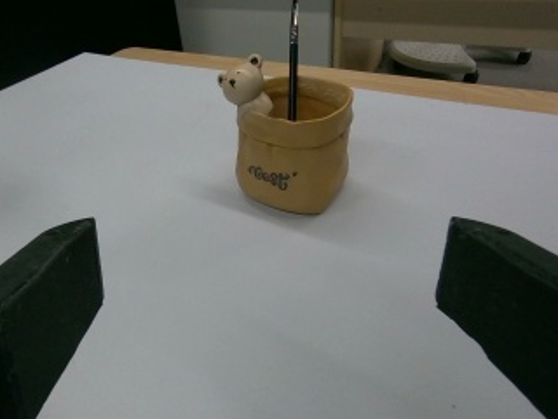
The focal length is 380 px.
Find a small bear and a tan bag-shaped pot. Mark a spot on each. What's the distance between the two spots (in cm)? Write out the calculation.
Small bear: at (241, 81), depth: about 23.5 cm
Tan bag-shaped pot: at (293, 152), depth: about 24.2 cm
Difference in the image plane: about 5.5 cm
Depth difference = 24.2 - 23.5 = 0.7 cm
Straight-line distance = sqrt(difference in the image plane^2 + depth difference^2) = sqrt(5.5^2 + 0.7^2) = 5.5 cm
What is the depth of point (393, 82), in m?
0.468
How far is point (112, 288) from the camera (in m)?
0.247
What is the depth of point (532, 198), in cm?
26.1
